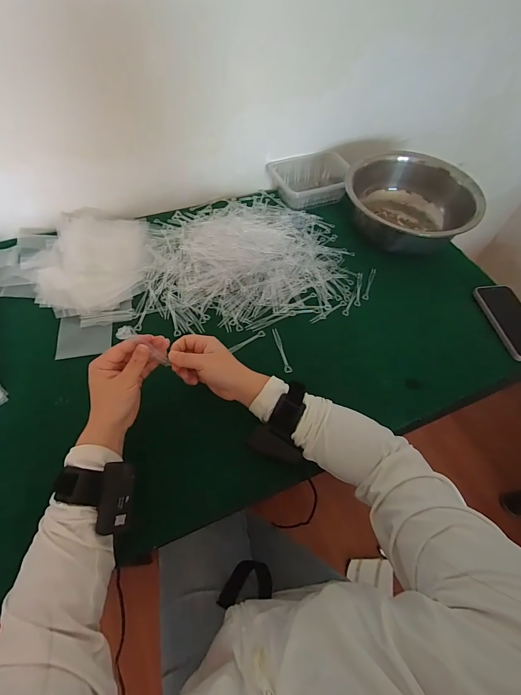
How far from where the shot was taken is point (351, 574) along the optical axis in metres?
0.95

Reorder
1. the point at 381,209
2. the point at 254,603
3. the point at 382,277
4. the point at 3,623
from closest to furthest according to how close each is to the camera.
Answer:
the point at 3,623
the point at 254,603
the point at 382,277
the point at 381,209

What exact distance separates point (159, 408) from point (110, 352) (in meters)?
0.15

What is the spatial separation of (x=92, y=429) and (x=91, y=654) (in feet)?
0.68

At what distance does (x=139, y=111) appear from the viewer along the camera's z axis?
623 millimetres

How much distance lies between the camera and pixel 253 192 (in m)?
0.76

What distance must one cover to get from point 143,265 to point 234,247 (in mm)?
173

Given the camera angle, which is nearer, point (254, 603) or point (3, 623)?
point (3, 623)

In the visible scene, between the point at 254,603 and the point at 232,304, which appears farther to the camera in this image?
the point at 232,304

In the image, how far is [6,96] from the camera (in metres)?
0.57

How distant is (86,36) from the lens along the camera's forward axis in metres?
0.55

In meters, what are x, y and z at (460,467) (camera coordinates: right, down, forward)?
(0.741, 0.445, 1.202)

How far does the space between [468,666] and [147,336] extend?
396 mm

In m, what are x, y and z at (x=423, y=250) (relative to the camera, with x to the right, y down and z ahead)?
(0.325, -0.193, 0.647)

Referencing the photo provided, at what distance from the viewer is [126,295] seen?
0.57 m

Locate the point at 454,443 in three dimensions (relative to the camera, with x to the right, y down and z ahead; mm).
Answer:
(726, 358, 1214)

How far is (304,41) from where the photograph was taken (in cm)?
67.3

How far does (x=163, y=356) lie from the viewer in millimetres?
426

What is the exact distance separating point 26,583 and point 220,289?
449 mm

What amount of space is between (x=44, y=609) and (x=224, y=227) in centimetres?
56.4

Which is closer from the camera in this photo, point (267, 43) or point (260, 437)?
point (260, 437)

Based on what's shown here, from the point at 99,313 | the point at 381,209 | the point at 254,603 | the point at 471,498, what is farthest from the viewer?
the point at 471,498

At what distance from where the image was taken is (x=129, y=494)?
345 millimetres
